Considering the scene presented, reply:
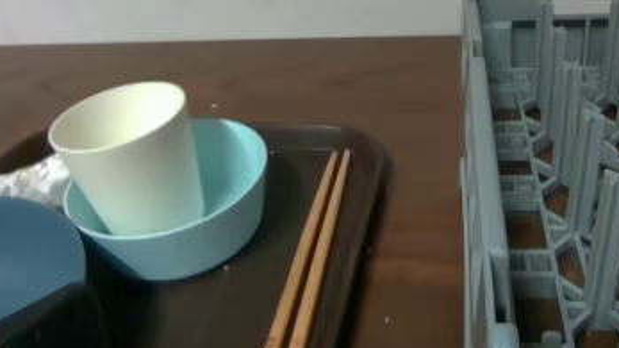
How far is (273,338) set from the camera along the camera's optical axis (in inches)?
11.74

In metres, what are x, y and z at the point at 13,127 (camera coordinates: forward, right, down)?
(0.543, -0.260, -0.043)

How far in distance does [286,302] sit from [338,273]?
0.109 ft

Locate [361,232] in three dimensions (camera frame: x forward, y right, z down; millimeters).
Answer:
(353, 32, 35)

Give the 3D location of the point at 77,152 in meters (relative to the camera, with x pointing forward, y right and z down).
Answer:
(0.316, -0.119, -0.012)

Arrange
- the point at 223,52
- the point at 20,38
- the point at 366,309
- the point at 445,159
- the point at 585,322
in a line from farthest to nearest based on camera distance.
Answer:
the point at 20,38, the point at 223,52, the point at 445,159, the point at 366,309, the point at 585,322

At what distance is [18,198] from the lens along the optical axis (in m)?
0.35

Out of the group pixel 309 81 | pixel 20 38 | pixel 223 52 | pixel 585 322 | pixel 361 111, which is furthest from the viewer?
pixel 20 38

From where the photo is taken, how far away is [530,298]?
285mm

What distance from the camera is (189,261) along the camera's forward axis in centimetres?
33.5

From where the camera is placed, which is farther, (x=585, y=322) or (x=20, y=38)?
(x=20, y=38)

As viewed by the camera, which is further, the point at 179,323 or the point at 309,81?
the point at 309,81

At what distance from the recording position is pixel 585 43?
1.465ft

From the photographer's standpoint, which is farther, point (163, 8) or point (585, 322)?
point (163, 8)

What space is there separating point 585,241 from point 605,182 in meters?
0.09

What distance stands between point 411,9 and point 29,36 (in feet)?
1.52

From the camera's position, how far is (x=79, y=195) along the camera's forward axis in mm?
353

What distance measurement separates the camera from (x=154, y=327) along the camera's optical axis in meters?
0.32

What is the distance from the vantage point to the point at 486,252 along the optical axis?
0.613 feet

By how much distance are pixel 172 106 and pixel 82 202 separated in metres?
0.07

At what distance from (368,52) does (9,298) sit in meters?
0.37

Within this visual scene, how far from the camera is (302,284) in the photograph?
325mm

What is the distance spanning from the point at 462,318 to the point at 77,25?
59.0cm
